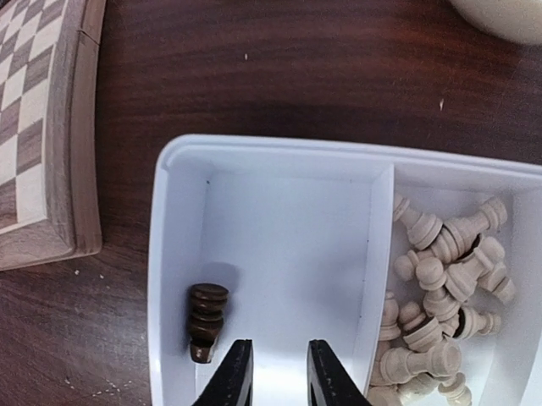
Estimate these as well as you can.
1. How far is the spot at pixel (x=334, y=211) from where the picture was taken?
Approx. 126 mm
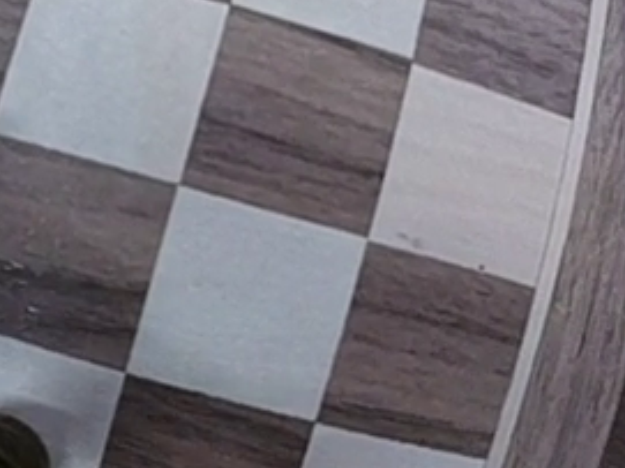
2. How far is the spot at pixel (x=623, y=399) from where the picture was taken?
Approx. 160 mm
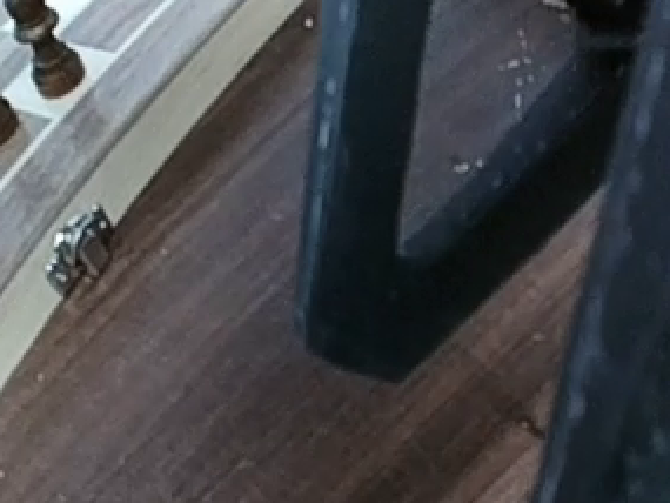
3. How far is the spot at pixel (x=384, y=372) from where the picture was taken?
Approx. 97 mm
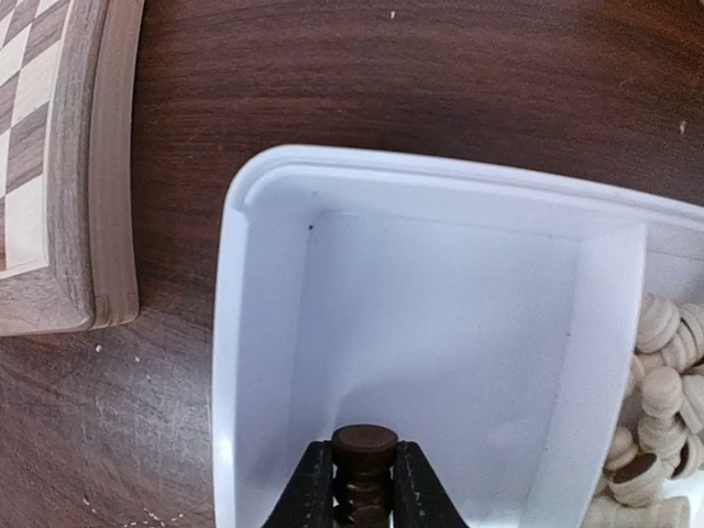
4. How far is the spot at pixel (x=459, y=256) from where the picture was taken?
Approx. 98 mm
